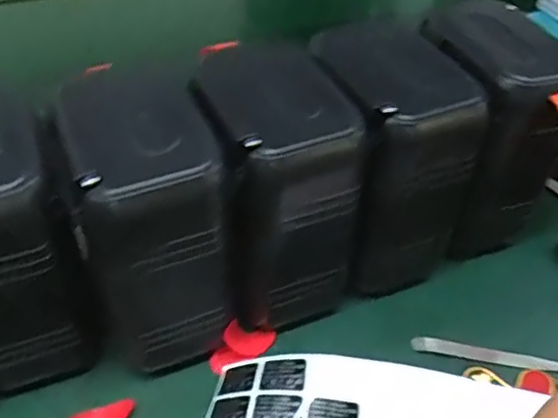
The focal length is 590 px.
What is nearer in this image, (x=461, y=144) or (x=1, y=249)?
(x=1, y=249)

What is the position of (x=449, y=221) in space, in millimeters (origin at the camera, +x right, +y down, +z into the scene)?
(111, 8, 386)

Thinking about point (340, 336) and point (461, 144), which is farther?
point (340, 336)

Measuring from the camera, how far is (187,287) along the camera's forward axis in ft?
1.095

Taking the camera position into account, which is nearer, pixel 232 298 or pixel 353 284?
pixel 232 298

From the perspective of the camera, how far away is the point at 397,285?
1.363ft

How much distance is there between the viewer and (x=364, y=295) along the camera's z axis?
0.416 m

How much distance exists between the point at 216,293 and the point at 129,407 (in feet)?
0.276

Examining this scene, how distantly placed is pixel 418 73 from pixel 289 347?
7.70 inches

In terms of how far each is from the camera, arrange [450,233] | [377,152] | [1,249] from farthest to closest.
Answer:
[450,233], [377,152], [1,249]

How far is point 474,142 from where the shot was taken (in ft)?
1.131

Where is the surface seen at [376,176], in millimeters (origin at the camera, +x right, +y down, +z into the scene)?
(55, -19, 336)

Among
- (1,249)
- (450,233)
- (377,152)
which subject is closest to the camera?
(1,249)

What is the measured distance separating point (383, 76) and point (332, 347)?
183 mm

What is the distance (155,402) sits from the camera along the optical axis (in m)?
0.355

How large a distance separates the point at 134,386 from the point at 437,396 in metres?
0.178

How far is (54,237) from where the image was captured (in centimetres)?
28.5

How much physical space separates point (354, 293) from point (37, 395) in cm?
21.1

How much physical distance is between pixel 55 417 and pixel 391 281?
0.750 ft

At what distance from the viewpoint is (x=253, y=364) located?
0.357 metres

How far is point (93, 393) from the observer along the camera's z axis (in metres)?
0.352

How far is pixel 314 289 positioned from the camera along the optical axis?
37.7 centimetres

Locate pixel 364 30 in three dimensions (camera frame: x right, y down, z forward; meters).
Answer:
(0.055, -0.114, 0.381)
